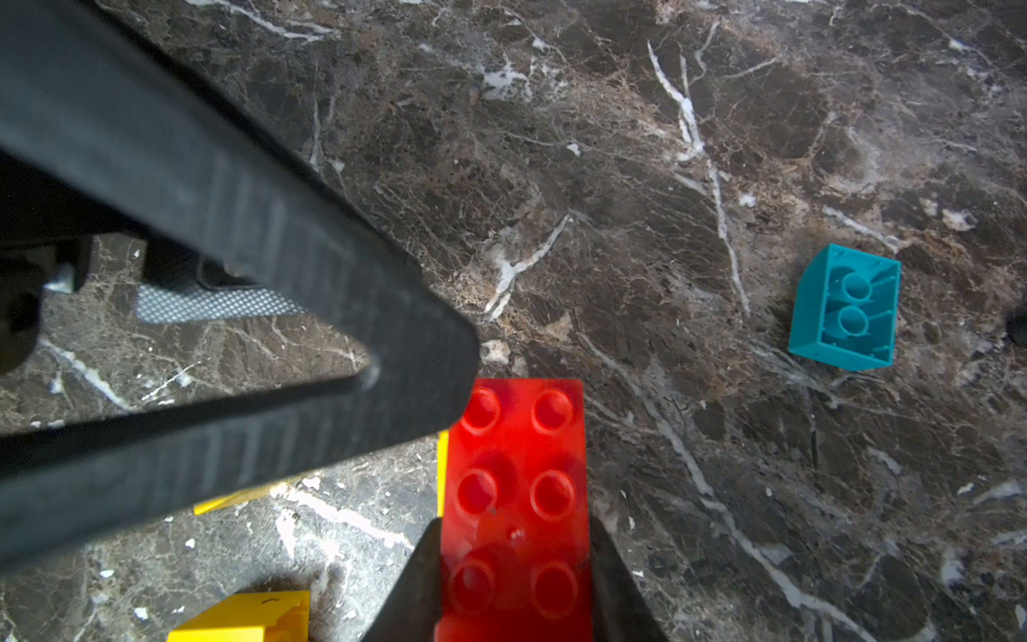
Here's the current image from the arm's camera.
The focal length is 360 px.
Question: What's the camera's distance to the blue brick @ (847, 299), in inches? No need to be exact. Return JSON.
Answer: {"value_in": 7}

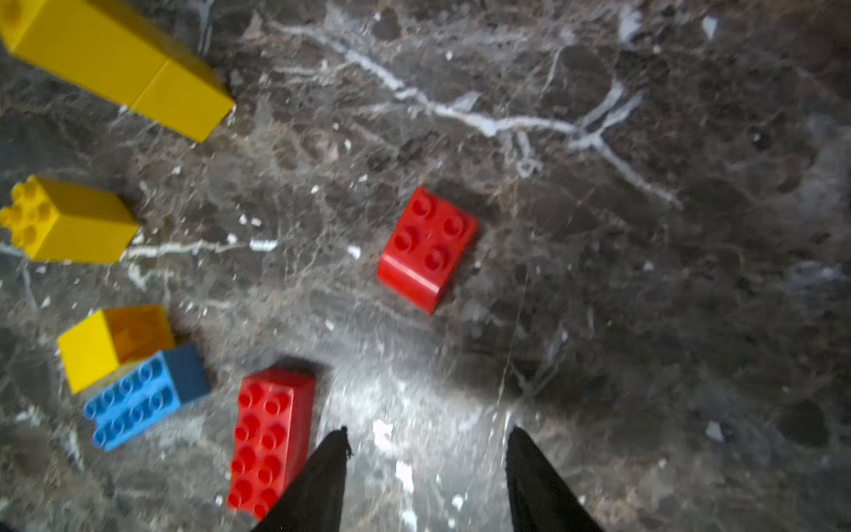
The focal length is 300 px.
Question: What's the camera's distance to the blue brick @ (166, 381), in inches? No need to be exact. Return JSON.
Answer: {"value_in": 7}

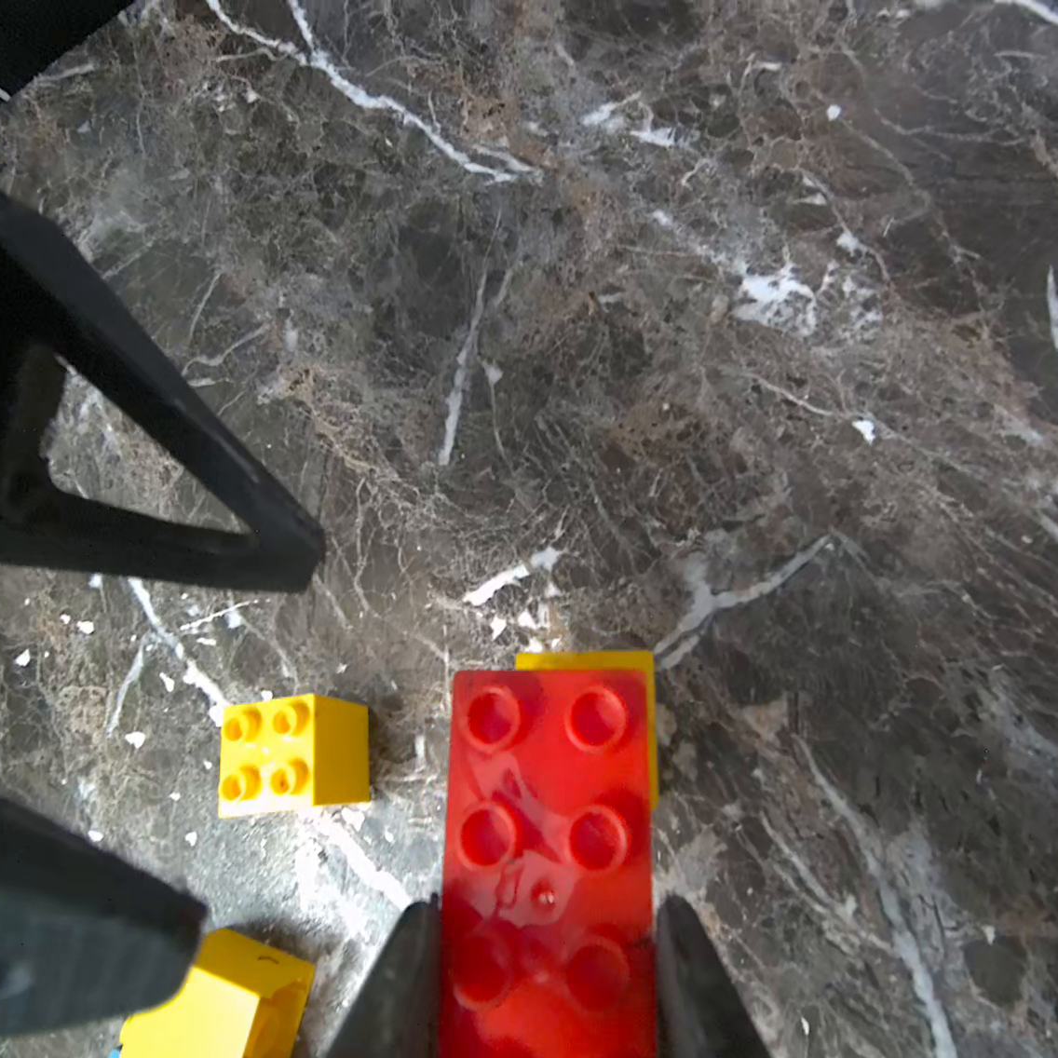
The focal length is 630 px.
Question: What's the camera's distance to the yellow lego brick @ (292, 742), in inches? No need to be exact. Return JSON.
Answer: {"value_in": 8}

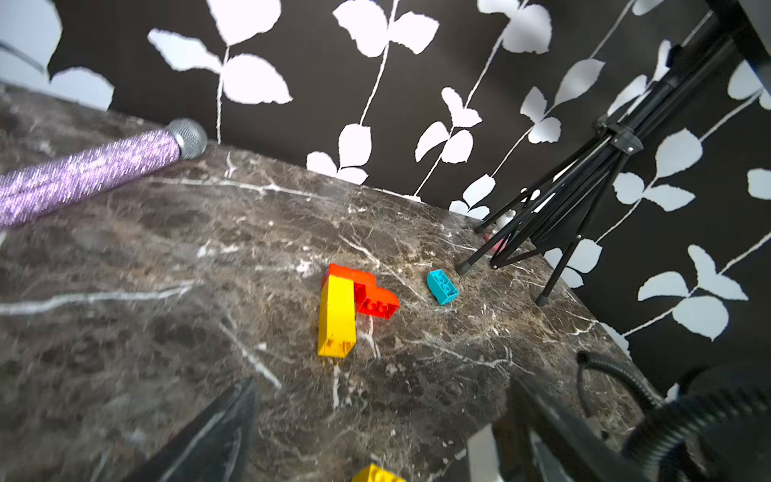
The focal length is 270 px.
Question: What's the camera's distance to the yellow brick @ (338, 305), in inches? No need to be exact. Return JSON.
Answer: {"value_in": 12}

